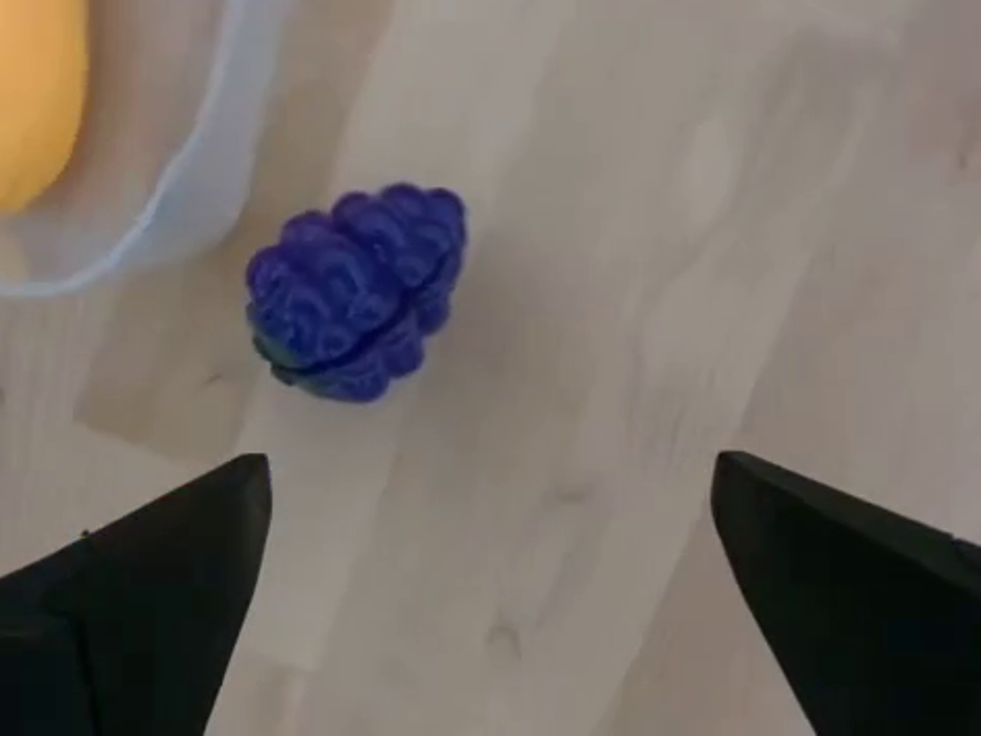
the container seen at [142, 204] offset left or right of the jaws (m; positive means right): -0.094
forward distance from the jaw tips along the gripper's pointing direction to the container (m): 0.105
